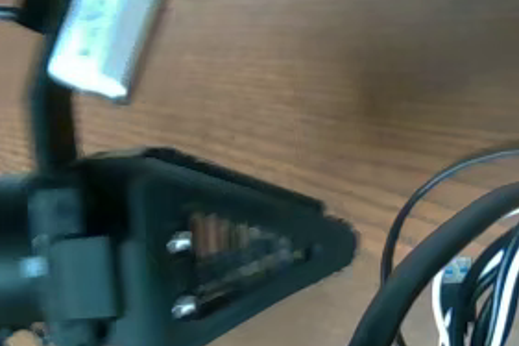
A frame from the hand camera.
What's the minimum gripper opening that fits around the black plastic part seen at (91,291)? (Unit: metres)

0.018 meters.

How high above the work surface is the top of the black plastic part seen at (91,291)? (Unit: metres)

0.245 meters.

